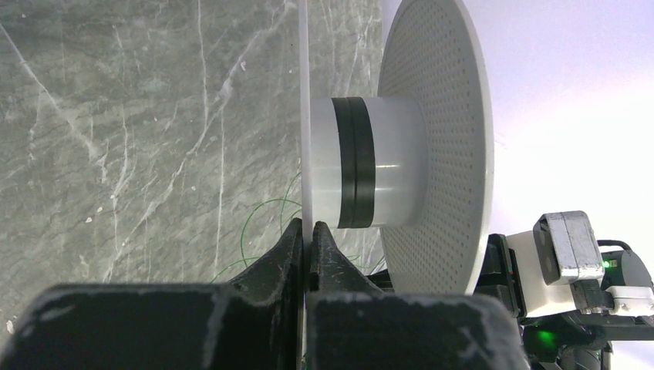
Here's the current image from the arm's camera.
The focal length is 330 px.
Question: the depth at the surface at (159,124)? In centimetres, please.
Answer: Approx. 29 centimetres

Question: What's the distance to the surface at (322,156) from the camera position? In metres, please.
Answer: Approx. 0.17 metres

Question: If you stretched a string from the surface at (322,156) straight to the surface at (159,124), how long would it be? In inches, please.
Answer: Approx. 8 inches

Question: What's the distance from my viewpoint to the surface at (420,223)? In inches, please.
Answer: Approx. 7 inches

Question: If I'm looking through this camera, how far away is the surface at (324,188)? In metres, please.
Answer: Approx. 0.18 metres

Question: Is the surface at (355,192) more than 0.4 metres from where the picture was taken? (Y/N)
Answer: N

